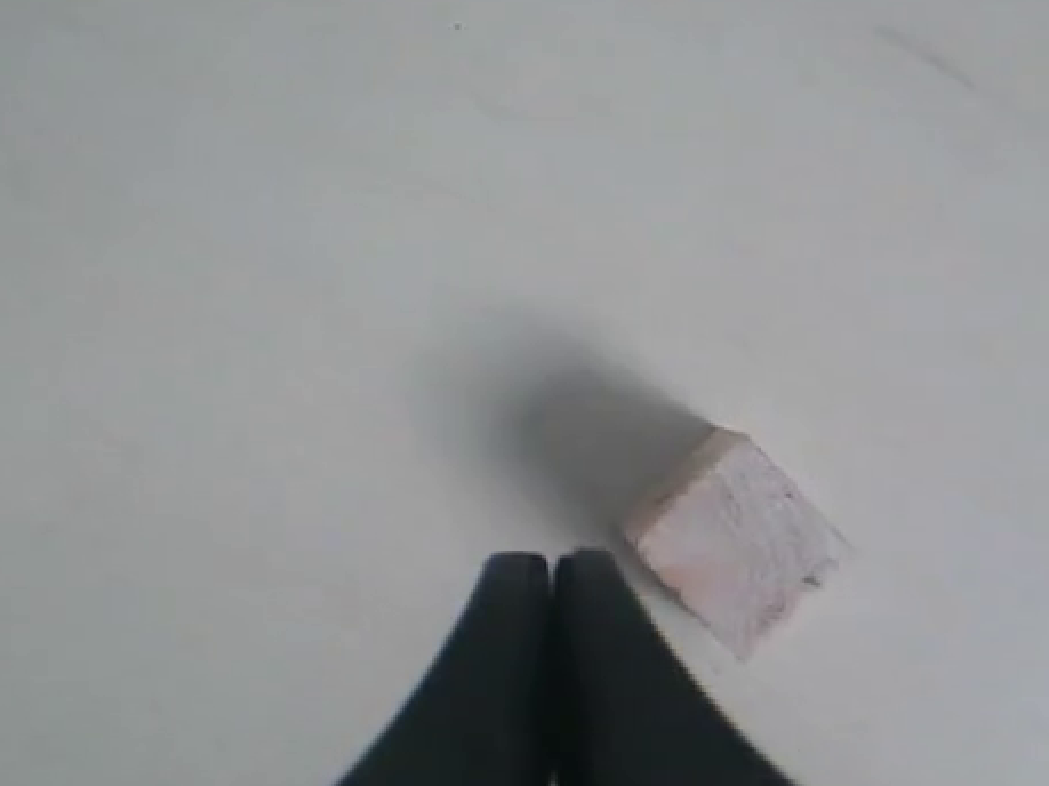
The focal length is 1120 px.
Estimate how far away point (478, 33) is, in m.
0.31
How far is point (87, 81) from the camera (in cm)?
30.9
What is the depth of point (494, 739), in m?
0.08
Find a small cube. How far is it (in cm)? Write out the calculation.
Location: (737, 540)
Endpoints: (673, 594), (789, 478)
Apparent span = sqrt((789 - 673)^2 + (594 - 478)^2) = 164 px
Physical span ≈ 3.9 cm
Distance from the camera = focal length * physical span / apparent span = 1120 * 3.9 / 164 = 26.6 cm
